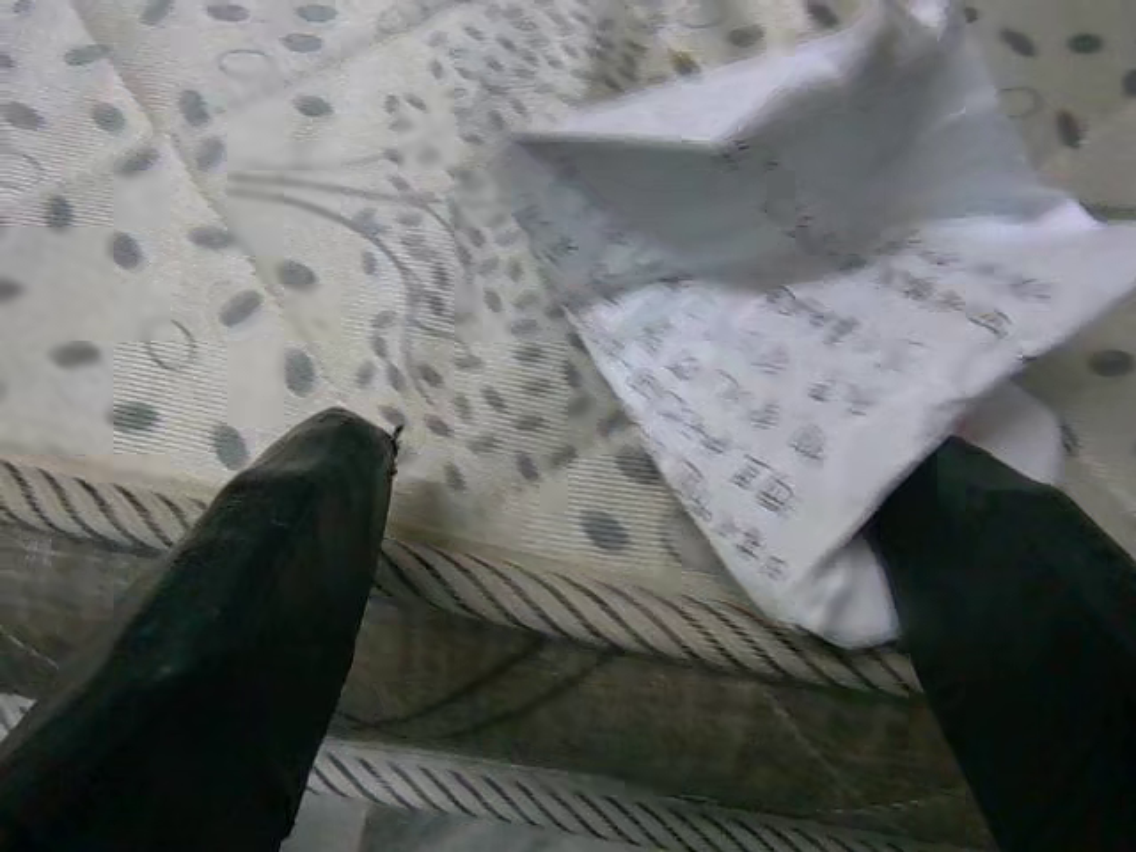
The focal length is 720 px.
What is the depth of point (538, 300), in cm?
12.0
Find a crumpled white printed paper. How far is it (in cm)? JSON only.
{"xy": [797, 357], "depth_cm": 10.4}
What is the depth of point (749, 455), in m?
0.10
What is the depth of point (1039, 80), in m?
0.14
